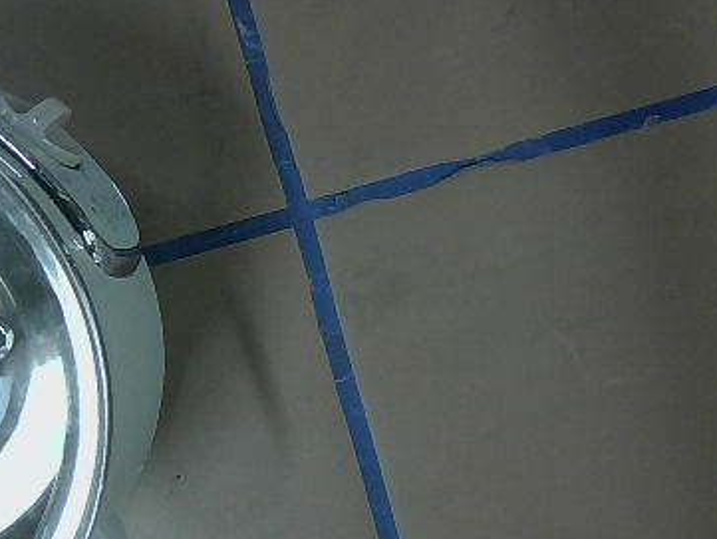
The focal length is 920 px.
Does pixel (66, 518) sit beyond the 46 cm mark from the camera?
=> no
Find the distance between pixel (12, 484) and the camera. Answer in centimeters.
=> ~38.9 cm
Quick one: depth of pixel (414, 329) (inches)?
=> ~17.9 in
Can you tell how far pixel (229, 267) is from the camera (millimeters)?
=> ~446 mm
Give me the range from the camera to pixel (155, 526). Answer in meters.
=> ~0.455 m
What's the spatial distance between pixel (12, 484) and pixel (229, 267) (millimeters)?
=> ~138 mm
